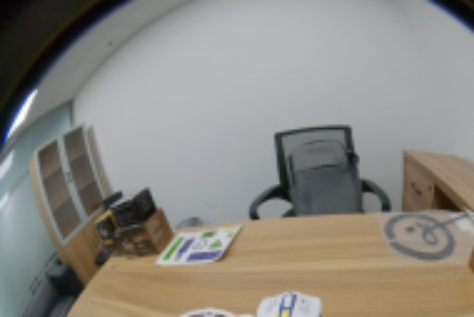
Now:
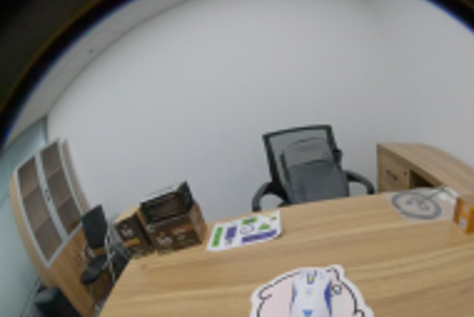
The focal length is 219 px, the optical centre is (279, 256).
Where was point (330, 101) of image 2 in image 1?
[356, 100]
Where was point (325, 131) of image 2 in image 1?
[343, 132]
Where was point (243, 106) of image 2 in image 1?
[261, 102]
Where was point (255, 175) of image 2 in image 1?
[273, 177]
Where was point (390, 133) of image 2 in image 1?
[422, 141]
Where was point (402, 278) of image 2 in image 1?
out of view
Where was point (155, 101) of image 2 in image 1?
[175, 94]
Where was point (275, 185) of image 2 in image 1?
[284, 190]
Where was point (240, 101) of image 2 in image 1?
[259, 97]
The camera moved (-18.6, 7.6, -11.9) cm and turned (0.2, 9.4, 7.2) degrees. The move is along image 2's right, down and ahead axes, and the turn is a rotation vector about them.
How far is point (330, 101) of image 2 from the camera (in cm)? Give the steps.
Same point in image 1: (356, 100)
Lens distortion: too large to triangulate
Depth by eye ≈ 126.1 cm
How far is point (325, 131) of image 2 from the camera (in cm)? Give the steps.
Same point in image 1: (343, 132)
Lens distortion: too large to triangulate
Depth by eye ≈ 114.3 cm
